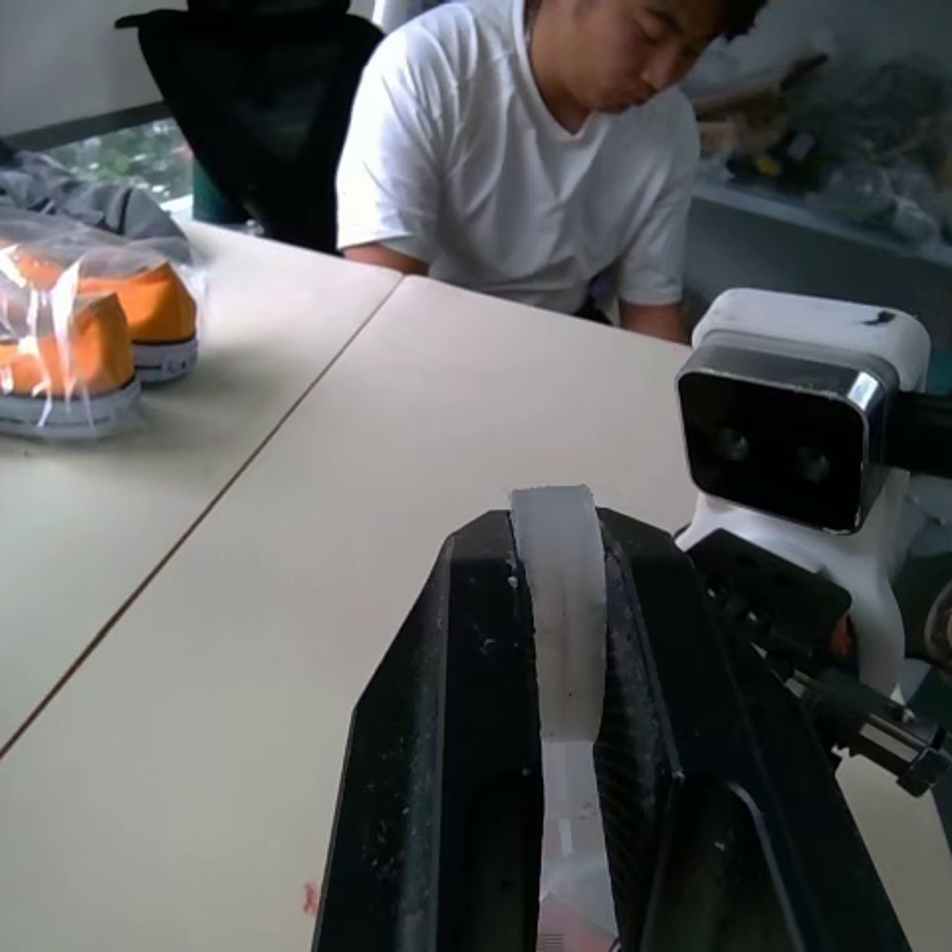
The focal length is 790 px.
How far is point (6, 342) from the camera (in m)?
0.433
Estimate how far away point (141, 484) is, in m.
0.428
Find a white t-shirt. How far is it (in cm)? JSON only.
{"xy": [463, 177], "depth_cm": 91.3}
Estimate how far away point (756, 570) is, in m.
0.184
